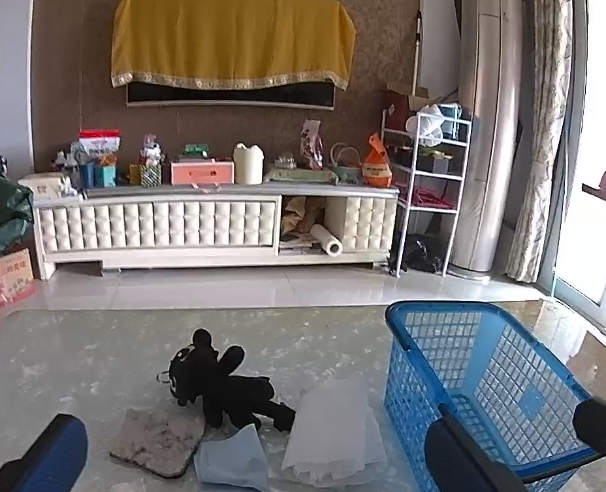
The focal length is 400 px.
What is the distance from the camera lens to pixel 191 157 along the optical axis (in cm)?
162.6

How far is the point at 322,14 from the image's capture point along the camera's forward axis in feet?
5.729

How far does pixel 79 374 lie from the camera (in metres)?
0.463

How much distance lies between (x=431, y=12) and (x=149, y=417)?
2296 mm

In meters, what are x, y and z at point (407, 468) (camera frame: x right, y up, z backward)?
(0.118, -0.229, -0.368)

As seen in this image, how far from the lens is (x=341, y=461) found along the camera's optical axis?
330 mm

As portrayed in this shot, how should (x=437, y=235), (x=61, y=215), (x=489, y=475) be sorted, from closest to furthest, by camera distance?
(x=489, y=475)
(x=61, y=215)
(x=437, y=235)

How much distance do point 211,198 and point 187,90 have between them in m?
0.567

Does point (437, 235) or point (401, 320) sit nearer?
point (401, 320)

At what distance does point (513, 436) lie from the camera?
0.382m

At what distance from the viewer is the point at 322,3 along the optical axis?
5.668 ft

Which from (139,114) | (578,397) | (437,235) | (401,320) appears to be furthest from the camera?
(437,235)

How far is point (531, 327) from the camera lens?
2.317ft

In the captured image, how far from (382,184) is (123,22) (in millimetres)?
1437

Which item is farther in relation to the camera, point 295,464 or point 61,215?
point 61,215

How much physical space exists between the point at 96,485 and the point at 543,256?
2.291m

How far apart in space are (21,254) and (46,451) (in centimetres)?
169.7

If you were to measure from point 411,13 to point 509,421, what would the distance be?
2124 millimetres

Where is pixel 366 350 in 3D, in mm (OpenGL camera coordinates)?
(101, -161, -611)

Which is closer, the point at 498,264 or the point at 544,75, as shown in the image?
the point at 544,75

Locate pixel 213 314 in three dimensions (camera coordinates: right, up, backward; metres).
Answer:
(-0.152, -0.116, -0.663)

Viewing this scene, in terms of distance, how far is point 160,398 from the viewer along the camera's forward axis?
0.448 metres

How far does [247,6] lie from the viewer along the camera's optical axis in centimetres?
165.4
